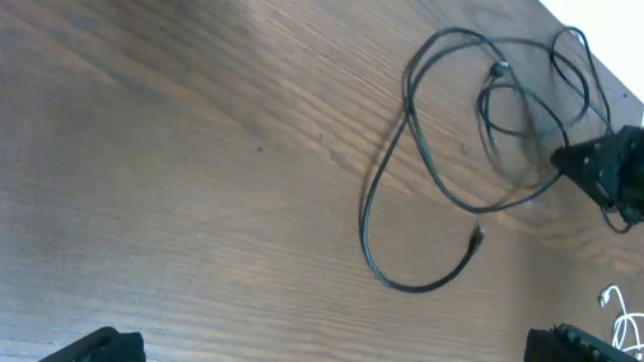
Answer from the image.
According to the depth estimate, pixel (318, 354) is 333 millimeters from the camera.
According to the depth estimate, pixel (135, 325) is 261 millimeters from the camera.
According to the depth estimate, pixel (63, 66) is 252 millimeters from the camera.
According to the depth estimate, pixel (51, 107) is 247 millimeters from the camera.
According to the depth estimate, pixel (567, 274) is 562 millimeters from the camera.
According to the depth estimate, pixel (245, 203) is 309 millimeters from the camera.
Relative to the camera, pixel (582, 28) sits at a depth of 626 millimeters.
